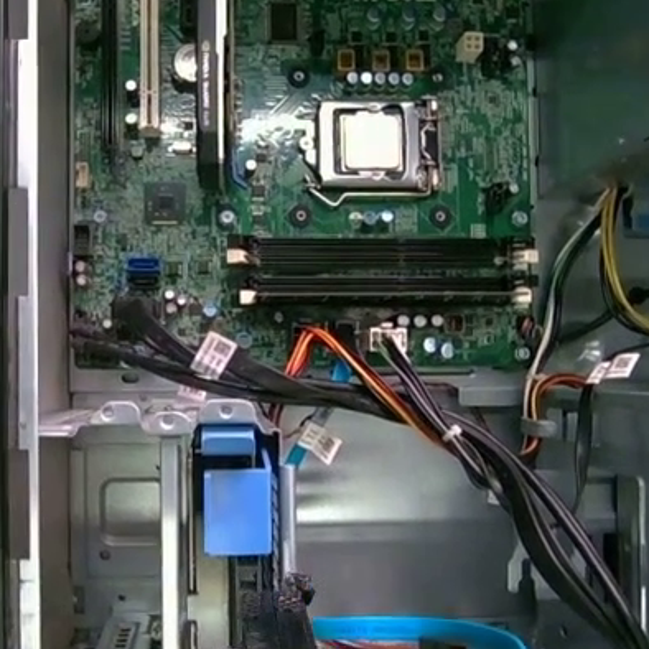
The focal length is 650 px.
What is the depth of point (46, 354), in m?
0.297
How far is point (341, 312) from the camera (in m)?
0.339
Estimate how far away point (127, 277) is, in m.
0.332
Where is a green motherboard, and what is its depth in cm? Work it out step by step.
Location: (312, 121)
Edge pixels: (74, 164), (531, 164)
Span in the image = 531 - 74 = 457 px
True span ≈ 24.3 cm
Depth = focal length × true span / span in the image = 650 × 24.3 / 457 = 34.6 cm
